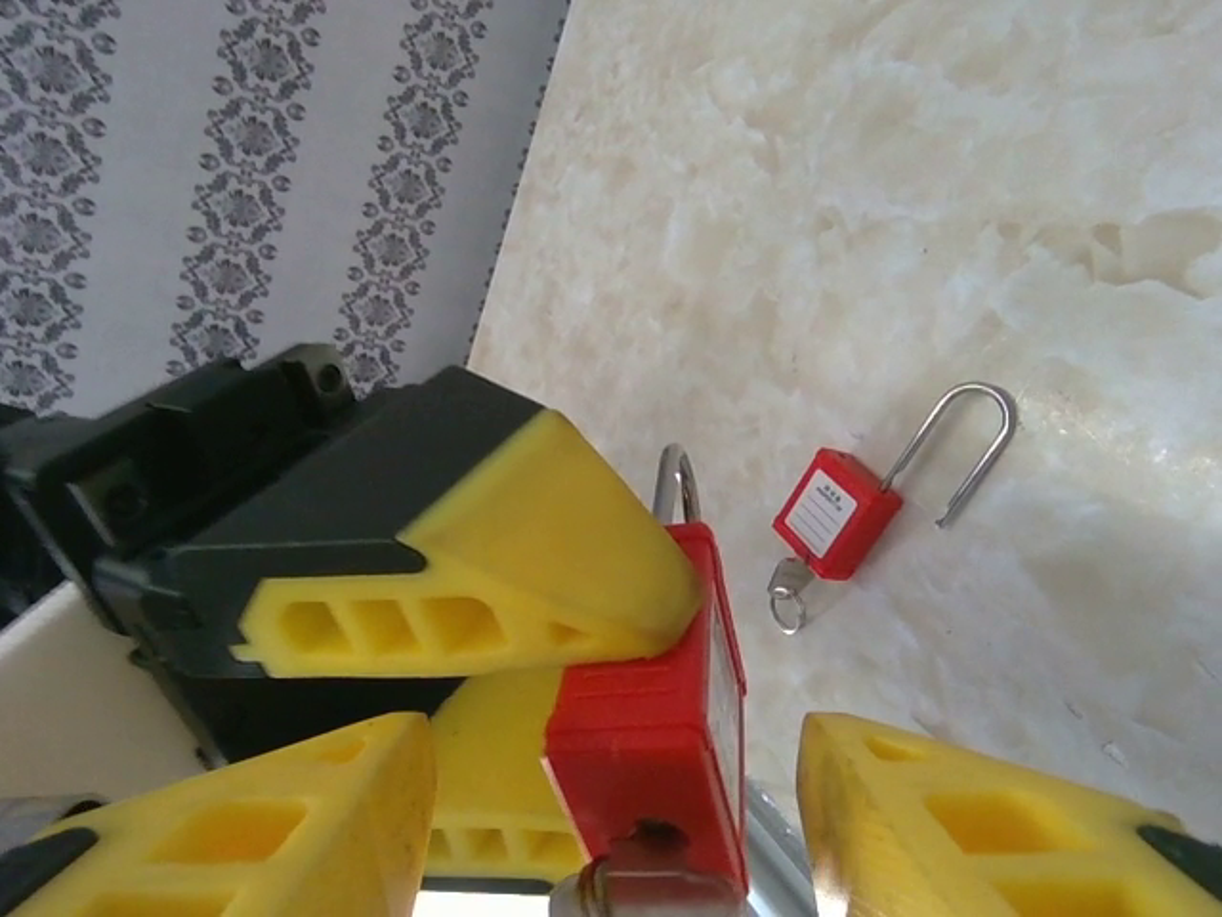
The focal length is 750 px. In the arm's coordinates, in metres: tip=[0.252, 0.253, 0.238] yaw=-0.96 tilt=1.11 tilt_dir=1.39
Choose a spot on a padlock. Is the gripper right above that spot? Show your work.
Padlock: at (650, 707)
Where the gripper would land: (616, 750)
Error right in the image ≈ 0.003 m
Error up in the image ≈ 0.005 m
Image right, in the arm's axes = (cos(yaw), sin(yaw)) = (cos(-0.96), sin(-0.96)) = (0.574, -0.819)
Image up, in the arm's axes = (-sin(yaw), cos(yaw)) = (0.819, 0.574)
Move = error right * image right + error up * image up = 0.003 * (0.574, -0.819) + 0.005 * (0.819, 0.574) = (0.006, 0.000) m
New position = tip + move = (0.252, 0.253) + (0.006, 0.000) = (0.258, 0.253) m
Distance to move = sqrt(0.006^2 + 0.000^2) = 0.006 m
Lined up (within 0.02 m)? 0.006 < 0.02, so yes
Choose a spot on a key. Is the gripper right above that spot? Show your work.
Key: at (640, 887)
Where the gripper would land: (616, 750)
Error right in the image ≈ -0.003 m
Error up in the image ≈ -0.018 m
Image right, in the arm's axes = (cos(yaw), sin(yaw)) = (cos(-0.96), sin(-0.96)) = (0.574, -0.819)
Image up, in the arm's axes = (-sin(yaw), cos(yaw)) = (0.819, 0.574)
Move = error right * image right + error up * image up = -0.003 * (0.574, -0.819) + (-0.018) * (0.819, 0.574) = (-0.016, -0.008) m
New position = tip + move = (0.252, 0.253) + (-0.016, -0.008) = (0.236, 0.245) m
Distance to move = sqrt((-0.016)^2 + (-0.008)^2) = 0.018 m
Lined up (within 0.02 m)? 0.018 < 0.02, so yes
